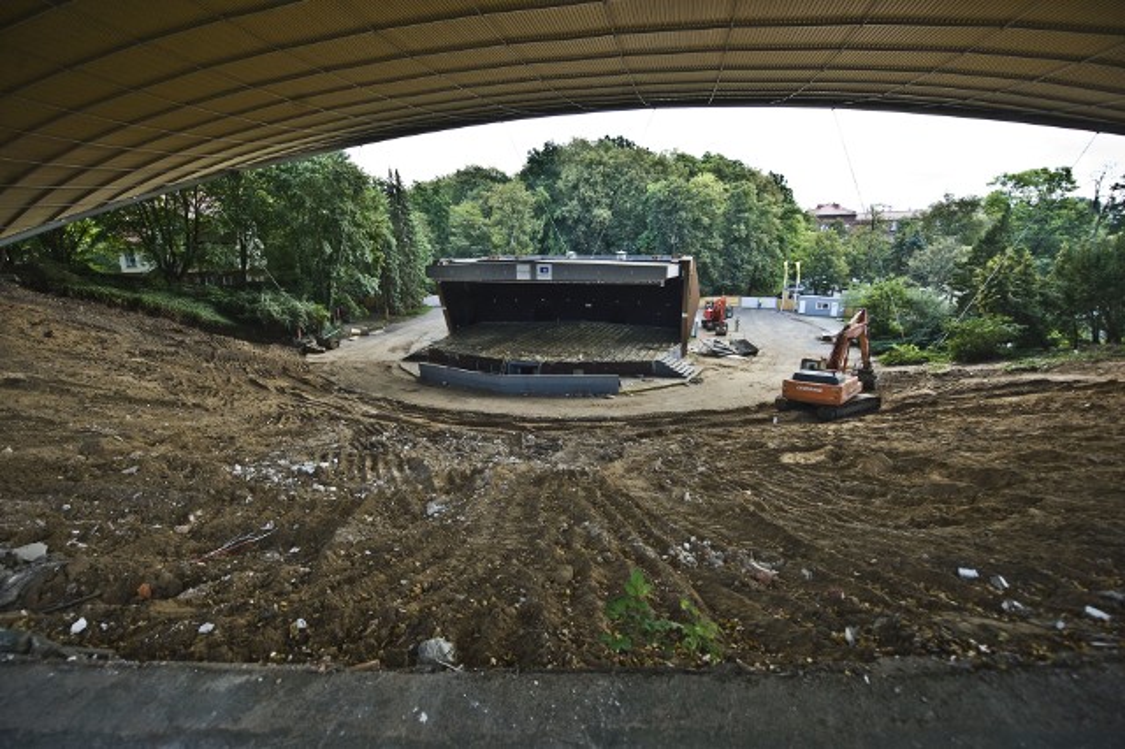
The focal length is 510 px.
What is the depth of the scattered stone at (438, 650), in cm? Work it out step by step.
Edge pixels: (416, 652), (455, 652)
True size ≈ 27.6 cm
Size in the image = 455 − 416 = 39 px
Distance = focal length × true size / size in the image = 510 × 27.6 / 39 = 360.9 cm
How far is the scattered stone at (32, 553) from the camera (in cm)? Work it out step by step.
Edge pixels: (13, 555), (47, 545)
True size ≈ 34.1 cm
Size in the image = √((47 − 13)² + (555 − 545)²) = 35 px
Distance = focal length × true size / size in the image = 510 × 34.1 / 35 = 496.9 cm
